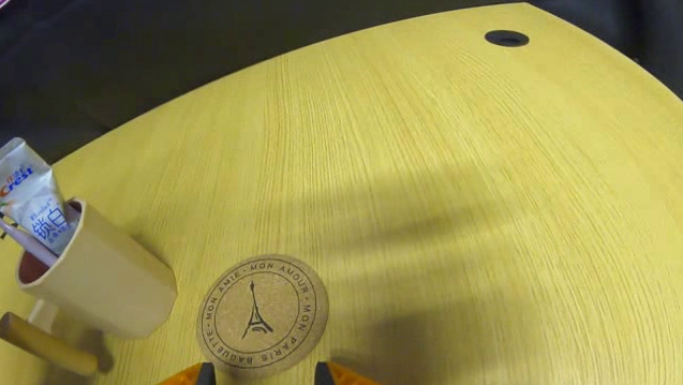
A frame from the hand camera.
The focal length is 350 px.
**Please report the distance between the lens and the cup at (x=105, y=286). Answer in inches. Return JSON.**
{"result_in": 6.6}

**Need to know if the spot at (x=286, y=1) is further from the camera than the round cork coaster at (x=262, y=315). Return JSON.**
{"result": true}

**Which is nearer to us in this shot, the spot at (x=55, y=88) or the handle at (x=48, y=342)? Return JSON.**
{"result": "handle at (x=48, y=342)"}

**Find the difference in distance from the camera, the spot at (x=236, y=64) versus the spot at (x=300, y=5). Answer in inches. Return JSON.**
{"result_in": 2.4}

**the camera and the spot at (x=372, y=336) more than 3.2 inches apart? Return JSON.**
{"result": true}

**I need to know which of the spot at (x=19, y=59) and the spot at (x=536, y=331) is farther from the camera. Return JSON.**
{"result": "spot at (x=19, y=59)"}

